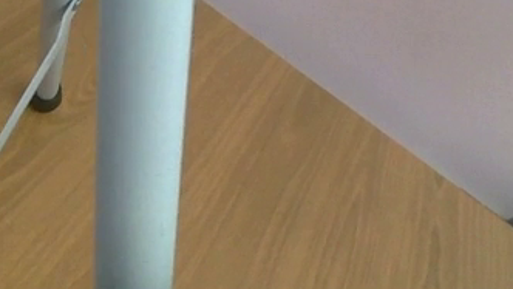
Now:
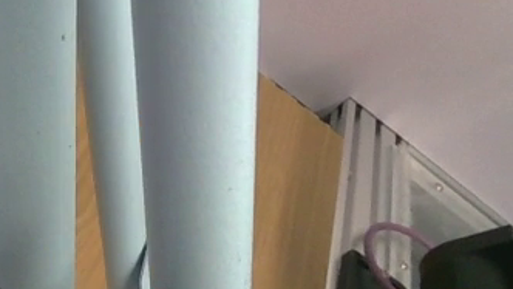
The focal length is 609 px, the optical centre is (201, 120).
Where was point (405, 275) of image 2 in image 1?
out of view
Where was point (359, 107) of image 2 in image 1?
out of view
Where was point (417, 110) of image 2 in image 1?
out of view
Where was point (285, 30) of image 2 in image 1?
[475, 137]
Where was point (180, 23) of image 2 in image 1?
moved
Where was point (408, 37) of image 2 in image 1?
out of view
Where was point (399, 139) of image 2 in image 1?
out of view
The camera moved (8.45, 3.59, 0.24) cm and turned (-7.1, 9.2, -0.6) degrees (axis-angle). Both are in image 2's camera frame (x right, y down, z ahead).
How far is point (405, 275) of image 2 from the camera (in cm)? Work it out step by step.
Same point in image 1: out of view, so can't triangulate
Depth: about 52.8 cm
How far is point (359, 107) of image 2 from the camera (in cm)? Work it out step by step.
Same point in image 1: out of view, so can't triangulate
Depth: about 66.1 cm
